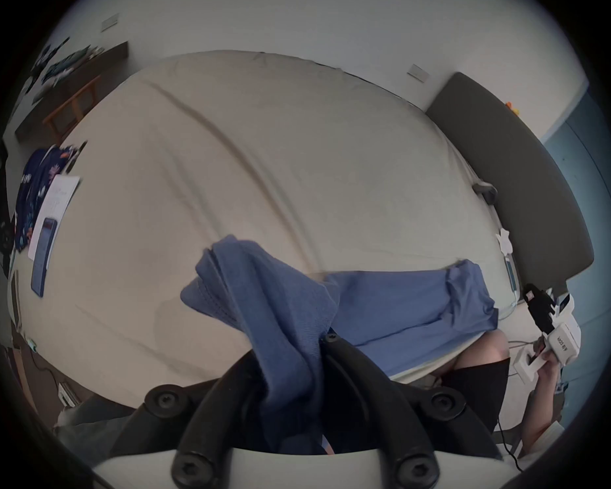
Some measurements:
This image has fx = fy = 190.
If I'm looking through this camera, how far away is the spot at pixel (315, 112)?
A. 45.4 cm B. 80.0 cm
A
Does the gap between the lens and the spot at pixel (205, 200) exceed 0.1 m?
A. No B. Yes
B
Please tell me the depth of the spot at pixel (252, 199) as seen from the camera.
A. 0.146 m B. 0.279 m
B
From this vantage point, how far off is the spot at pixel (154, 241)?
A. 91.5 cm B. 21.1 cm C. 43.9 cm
B
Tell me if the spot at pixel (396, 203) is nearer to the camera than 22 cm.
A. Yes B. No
B
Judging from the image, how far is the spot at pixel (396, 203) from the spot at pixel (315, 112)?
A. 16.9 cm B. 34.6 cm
B
